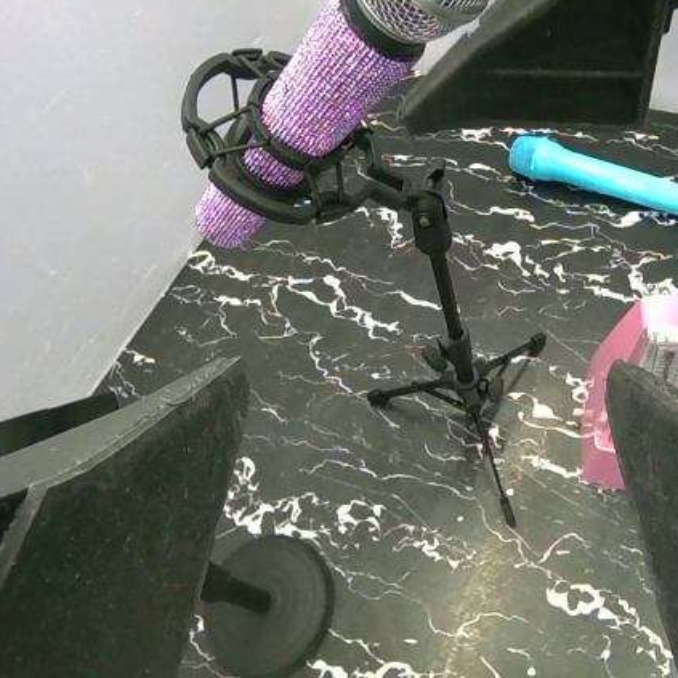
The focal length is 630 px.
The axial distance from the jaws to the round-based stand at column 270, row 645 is 0.9 inches.
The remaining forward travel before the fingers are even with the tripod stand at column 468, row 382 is 7.6 inches.
